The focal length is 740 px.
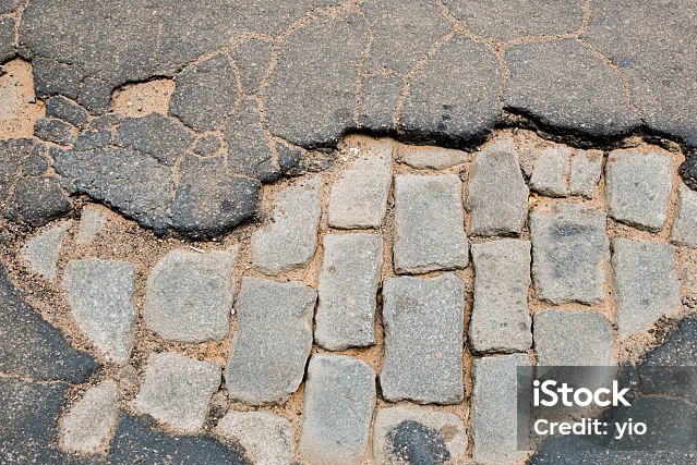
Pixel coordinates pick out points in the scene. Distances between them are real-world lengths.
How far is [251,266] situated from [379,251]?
0.50 metres

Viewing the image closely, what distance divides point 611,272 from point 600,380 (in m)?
0.44

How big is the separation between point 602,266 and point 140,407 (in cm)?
180

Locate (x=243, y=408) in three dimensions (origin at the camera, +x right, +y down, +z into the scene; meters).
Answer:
(-0.37, 0.64, 2.65)

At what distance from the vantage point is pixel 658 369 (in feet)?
8.44

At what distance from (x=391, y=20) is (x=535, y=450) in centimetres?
198

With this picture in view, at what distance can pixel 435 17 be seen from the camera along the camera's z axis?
3.36 metres

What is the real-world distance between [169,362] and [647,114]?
2.16 meters

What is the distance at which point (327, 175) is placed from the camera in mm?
3053

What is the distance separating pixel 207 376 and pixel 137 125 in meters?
1.14

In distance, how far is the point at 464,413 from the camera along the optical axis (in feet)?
8.46

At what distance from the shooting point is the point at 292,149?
10.1 ft

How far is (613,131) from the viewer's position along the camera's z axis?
9.92 ft

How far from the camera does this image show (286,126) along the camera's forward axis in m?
3.13

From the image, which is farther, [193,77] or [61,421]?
[193,77]

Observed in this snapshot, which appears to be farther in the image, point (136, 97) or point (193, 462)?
point (136, 97)

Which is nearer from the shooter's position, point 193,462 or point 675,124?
point 193,462

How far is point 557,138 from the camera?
3057mm

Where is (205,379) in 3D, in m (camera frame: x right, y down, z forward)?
(-0.52, 0.54, 2.70)

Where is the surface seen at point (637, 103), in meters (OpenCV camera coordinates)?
(1.22, -0.54, 3.07)

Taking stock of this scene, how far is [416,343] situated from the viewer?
8.85 ft
